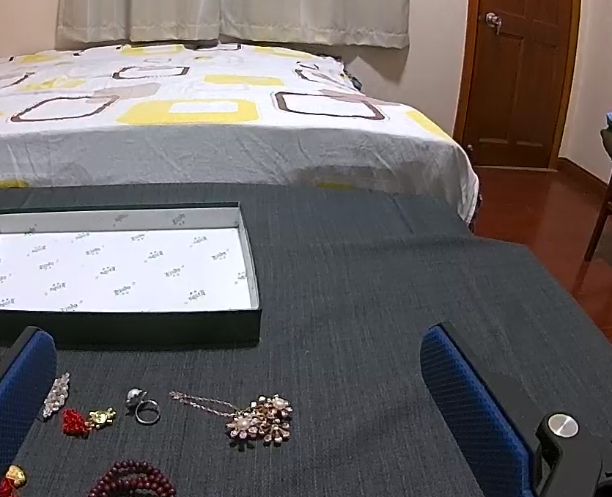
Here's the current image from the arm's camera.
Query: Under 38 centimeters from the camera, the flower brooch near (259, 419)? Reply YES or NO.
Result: YES.
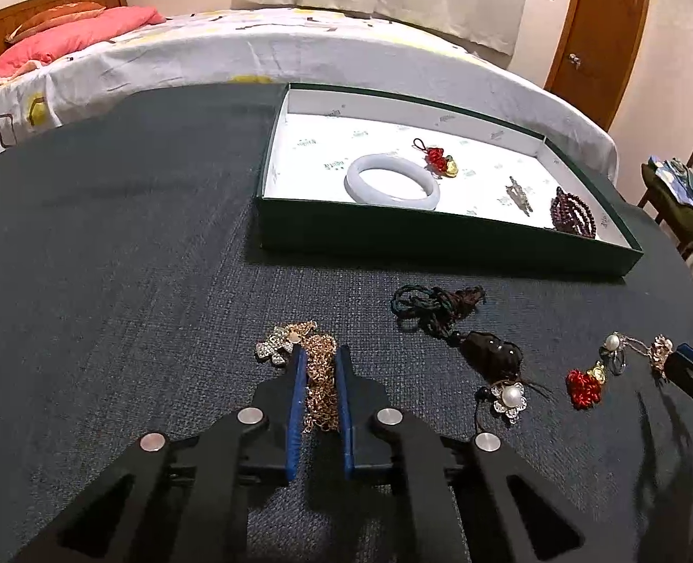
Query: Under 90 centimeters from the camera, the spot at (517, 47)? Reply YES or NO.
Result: NO.
